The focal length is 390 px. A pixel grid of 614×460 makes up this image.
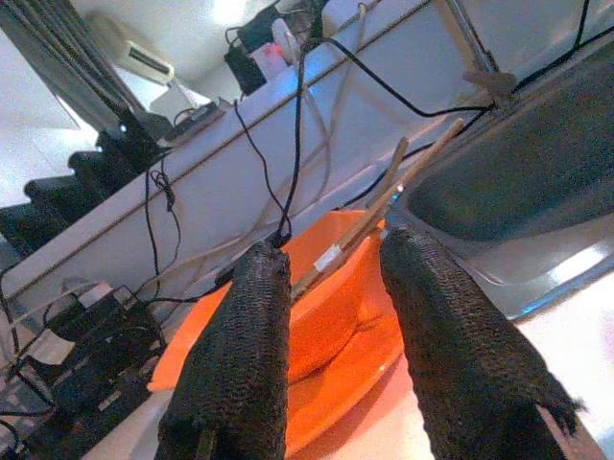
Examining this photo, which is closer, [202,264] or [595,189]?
[595,189]

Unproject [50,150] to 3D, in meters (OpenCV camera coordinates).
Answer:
(-0.720, -0.227, 1.057)

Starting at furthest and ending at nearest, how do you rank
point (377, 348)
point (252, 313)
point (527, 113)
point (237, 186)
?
point (237, 186), point (527, 113), point (377, 348), point (252, 313)

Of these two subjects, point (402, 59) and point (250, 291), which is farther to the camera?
point (402, 59)

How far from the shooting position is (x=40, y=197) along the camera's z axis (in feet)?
2.201

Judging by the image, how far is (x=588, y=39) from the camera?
587mm

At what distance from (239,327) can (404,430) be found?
0.142 m

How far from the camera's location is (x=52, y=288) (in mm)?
690

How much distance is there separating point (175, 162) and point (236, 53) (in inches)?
8.46

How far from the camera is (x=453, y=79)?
600mm

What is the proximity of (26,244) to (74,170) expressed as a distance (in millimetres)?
165

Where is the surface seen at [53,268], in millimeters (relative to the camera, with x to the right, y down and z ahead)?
(-455, 63, 676)

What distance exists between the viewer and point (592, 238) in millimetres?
212

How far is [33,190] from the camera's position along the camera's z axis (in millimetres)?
670

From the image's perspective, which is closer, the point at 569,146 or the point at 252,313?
the point at 252,313

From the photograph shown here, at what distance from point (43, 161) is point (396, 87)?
93.1cm

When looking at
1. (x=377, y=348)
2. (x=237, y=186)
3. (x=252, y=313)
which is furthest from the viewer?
(x=237, y=186)

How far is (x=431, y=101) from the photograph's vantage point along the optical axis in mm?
606

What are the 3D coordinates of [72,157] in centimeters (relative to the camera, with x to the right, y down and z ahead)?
(-42.2, -13.4, 67.8)

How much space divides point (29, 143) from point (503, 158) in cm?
111.5

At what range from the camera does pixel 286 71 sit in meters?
0.581

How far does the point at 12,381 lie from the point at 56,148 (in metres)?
0.723

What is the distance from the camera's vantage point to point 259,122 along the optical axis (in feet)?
1.980
